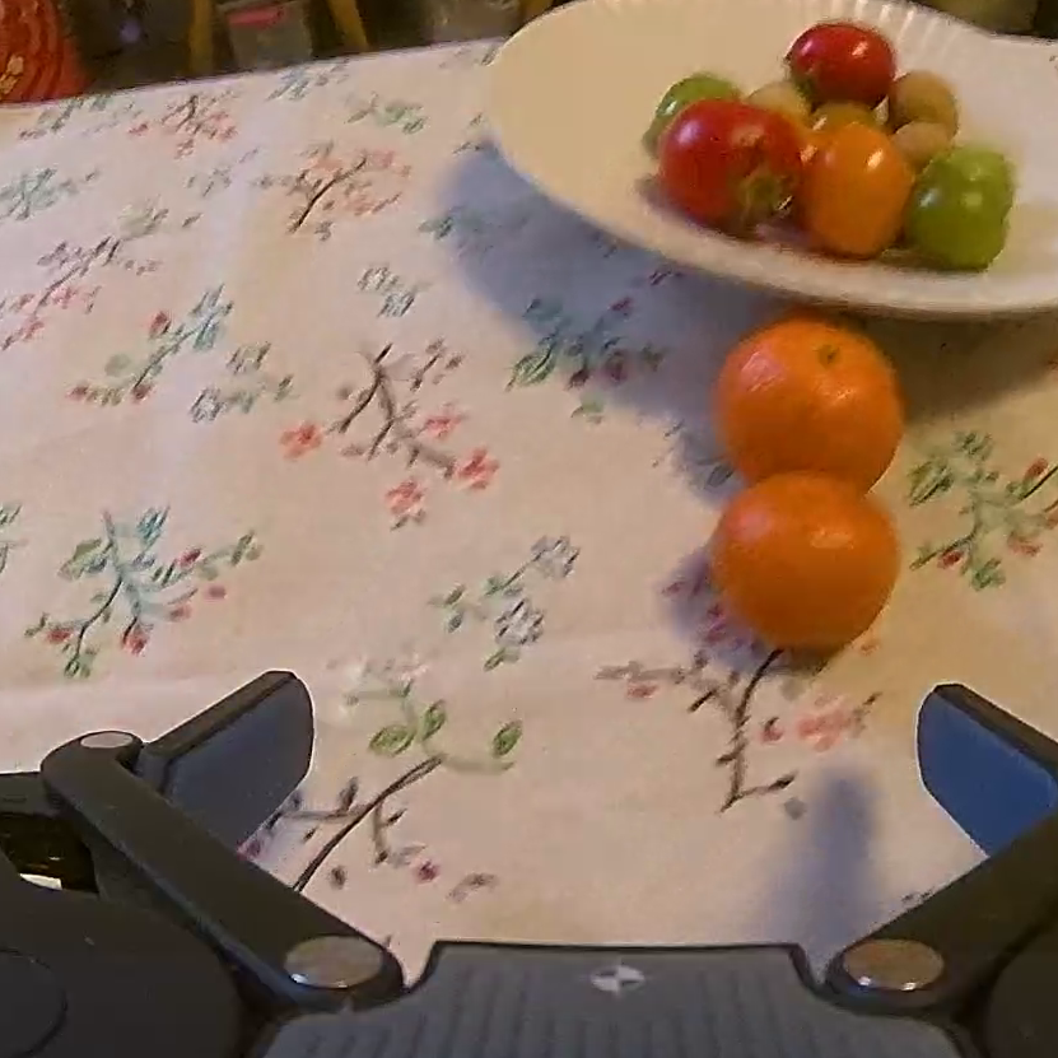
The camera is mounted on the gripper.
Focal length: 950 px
[request] If you had to point to where the big red tomato @ (846, 60) is, would you point left or right of centre?
[reply] Right
[request] To slide the small round green tomato @ (959, 209) to the nearest side edge of the photo, which way should it move, left or right?
[reply] Right
